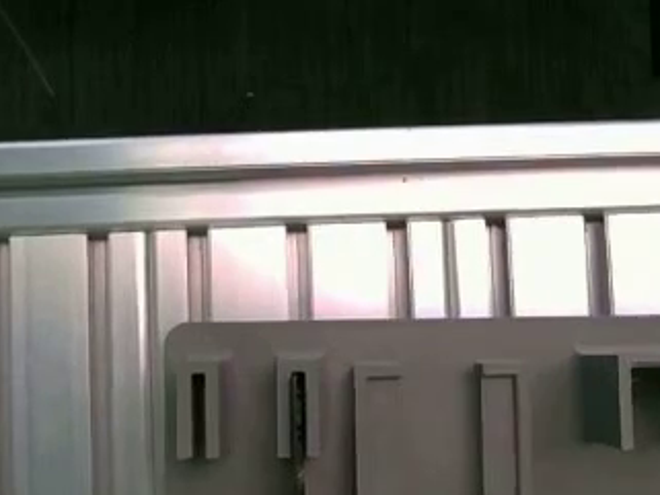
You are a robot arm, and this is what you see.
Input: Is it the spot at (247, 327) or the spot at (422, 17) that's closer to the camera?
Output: The spot at (247, 327).
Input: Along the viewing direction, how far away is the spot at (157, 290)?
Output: 0.322 m.
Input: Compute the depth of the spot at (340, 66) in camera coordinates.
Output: 1.190 m.
